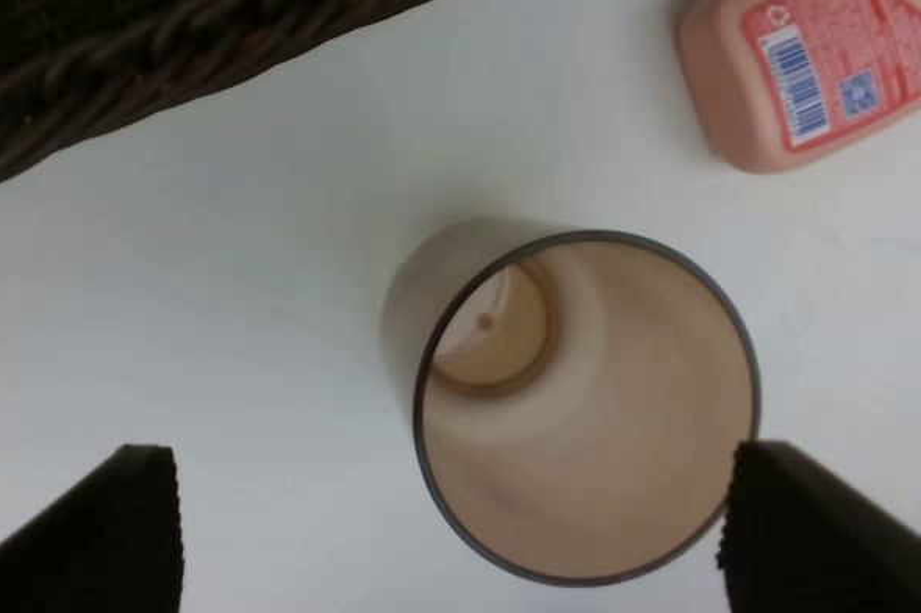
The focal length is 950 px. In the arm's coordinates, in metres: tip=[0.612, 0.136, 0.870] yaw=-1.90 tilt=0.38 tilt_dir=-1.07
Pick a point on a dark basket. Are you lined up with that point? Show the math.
Dark basket: at (155, 33)
Spot straight below the gripper: (303, 289)
Error right in the image ≈ -0.036 m
Error up in the image ≈ 0.061 m
Image right, in the arm's axes = (cos(yaw), sin(yaw)) = (cos(-1.90), sin(-1.90)) = (-0.323, -0.946)
Image up, in the arm's axes = (-sin(yaw), cos(yaw)) = (0.946, -0.323)
Move = error right * image right + error up * image up = -0.036 * (-0.323, -0.946) + 0.061 * (0.946, -0.323) = (0.069, 0.014) m
Target = tip + move = (0.612, 0.136) + (0.069, 0.014) = (0.681, 0.150) m
Distance to move = sqrt(0.069^2 + 0.014^2) = 0.070 m
Lined up (within 0.02 m)? 0.070 >= 0.02, so no
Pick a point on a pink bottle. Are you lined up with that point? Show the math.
Pink bottle: at (806, 57)
Spot straight below the gripper: (303, 289)
Error right in the image ≈ 0.129 m
Error up in the image ≈ 0.062 m
Image right, in the arm's axes = (cos(yaw), sin(yaw)) = (cos(-1.90), sin(-1.90)) = (-0.323, -0.946)
Image up, in the arm's axes = (-sin(yaw), cos(yaw)) = (0.946, -0.323)
Move = error right * image right + error up * image up = 0.129 * (-0.323, -0.946) + 0.062 * (0.946, -0.323) = (0.017, -0.142) m
Target = tip + move = (0.612, 0.136) + (0.017, -0.142) = (0.629, -0.006) m
Distance to move = sqrt(0.017^2 + (-0.142)^2) = 0.143 m
Lined up (within 0.02 m)? 0.143 >= 0.02, so no
